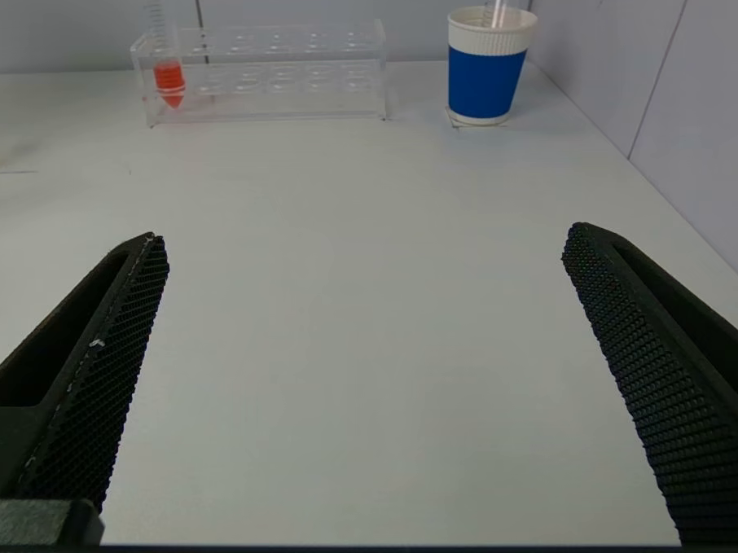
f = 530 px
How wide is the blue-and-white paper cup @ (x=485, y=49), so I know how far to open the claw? That'd be about 6.3 cm.
